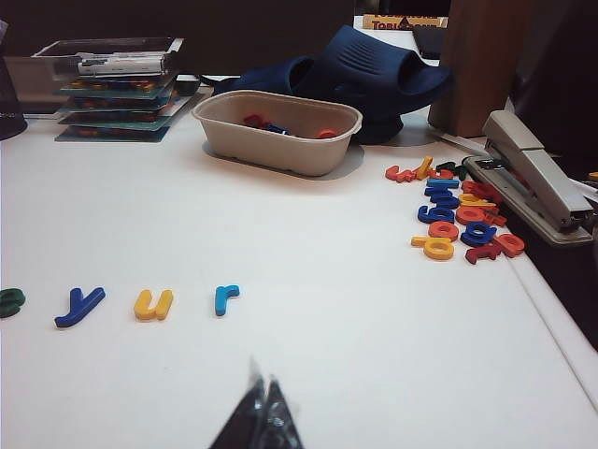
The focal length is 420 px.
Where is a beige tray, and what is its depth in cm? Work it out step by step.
Location: (281, 140)
Edges: (195, 118), (349, 144)
Size in pixels = sqrt((349 - 195)^2 + (144 - 118)^2) = 156 px
Physical size ≈ 16.8 cm
Distance from the camera = focal length * physical size / size in pixels = 420 * 16.8 / 156 = 45.2 cm
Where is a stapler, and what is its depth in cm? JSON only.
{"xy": [537, 179], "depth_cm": 37.4}
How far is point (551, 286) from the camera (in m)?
0.32
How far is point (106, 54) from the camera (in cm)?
58.7
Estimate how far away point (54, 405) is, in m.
0.23
